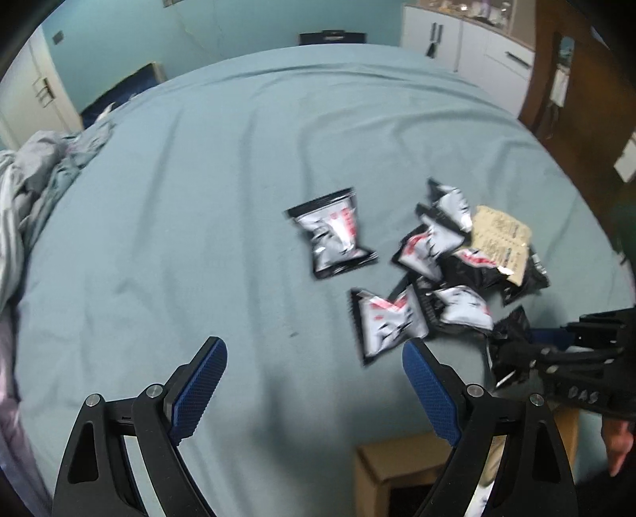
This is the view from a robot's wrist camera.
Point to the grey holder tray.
no grey holder tray visible

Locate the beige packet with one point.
(x=501, y=239)

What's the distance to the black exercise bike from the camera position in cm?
not found

